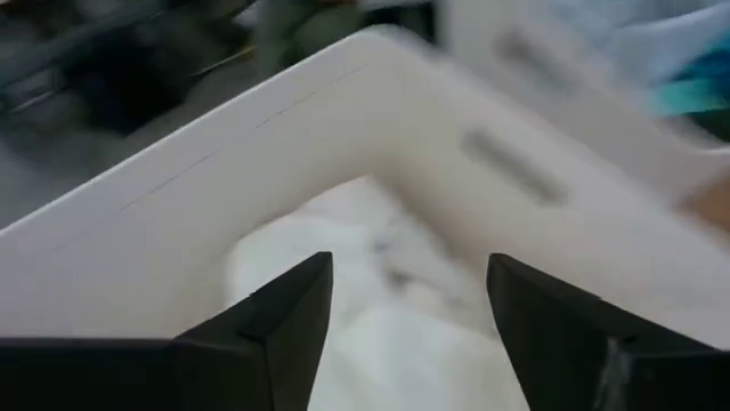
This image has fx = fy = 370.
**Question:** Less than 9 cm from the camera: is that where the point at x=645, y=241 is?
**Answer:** no

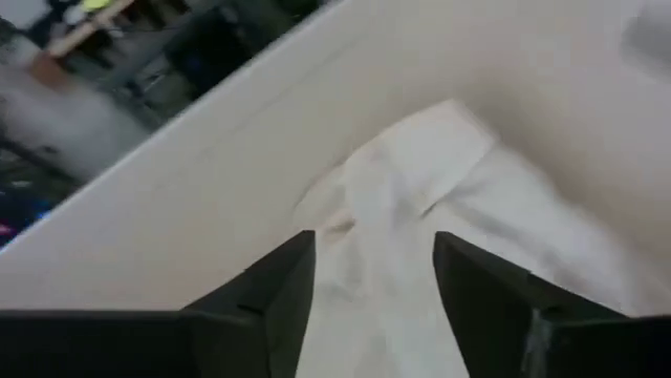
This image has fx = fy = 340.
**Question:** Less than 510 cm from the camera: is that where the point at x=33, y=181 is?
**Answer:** yes

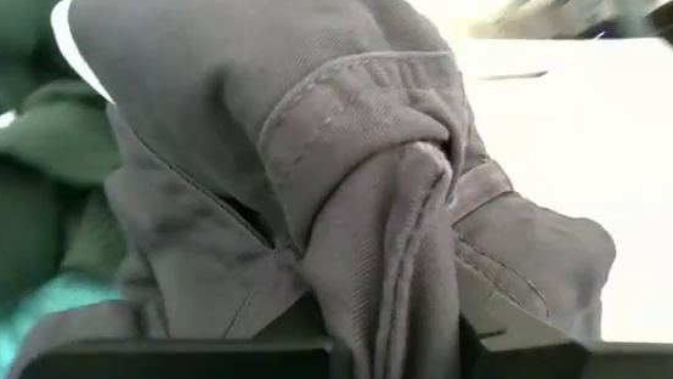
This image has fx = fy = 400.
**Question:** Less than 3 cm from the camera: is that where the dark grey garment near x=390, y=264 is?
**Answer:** no

